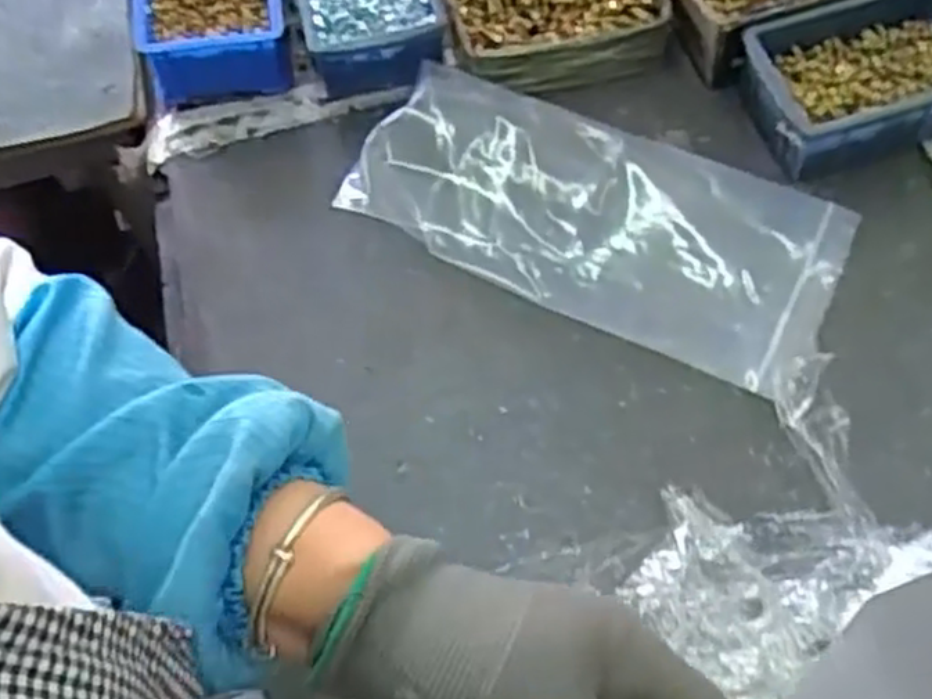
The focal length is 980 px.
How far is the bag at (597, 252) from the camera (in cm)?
60.1
